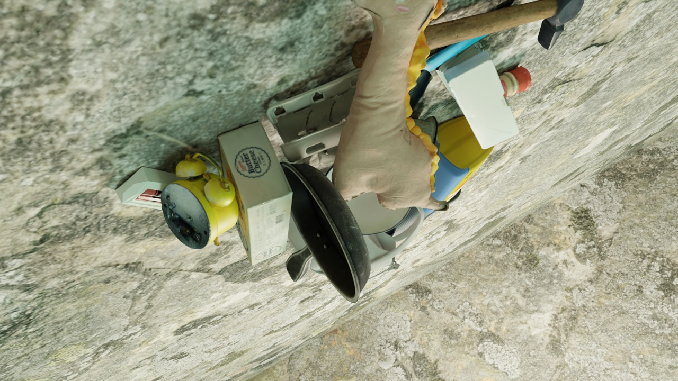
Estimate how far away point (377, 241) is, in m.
0.71
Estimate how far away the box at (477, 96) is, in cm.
72.6
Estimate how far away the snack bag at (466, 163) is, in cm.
92.2
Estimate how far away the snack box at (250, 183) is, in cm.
64.2
